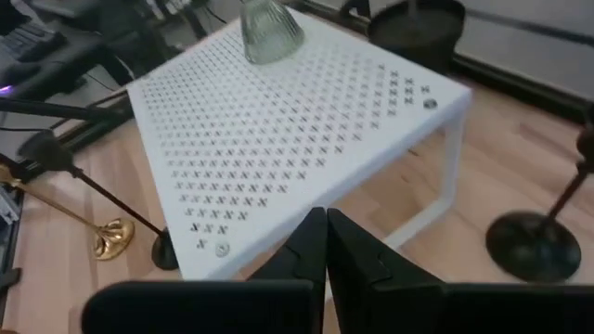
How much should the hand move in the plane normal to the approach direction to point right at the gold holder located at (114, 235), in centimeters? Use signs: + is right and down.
-28.0, 18.8
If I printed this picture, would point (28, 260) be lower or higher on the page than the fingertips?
lower
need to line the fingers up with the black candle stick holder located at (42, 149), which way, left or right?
left
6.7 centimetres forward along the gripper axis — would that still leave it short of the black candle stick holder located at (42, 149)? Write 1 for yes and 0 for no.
1
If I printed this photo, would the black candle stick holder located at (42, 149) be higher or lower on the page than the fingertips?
higher
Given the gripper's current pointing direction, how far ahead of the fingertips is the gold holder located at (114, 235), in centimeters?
27.8
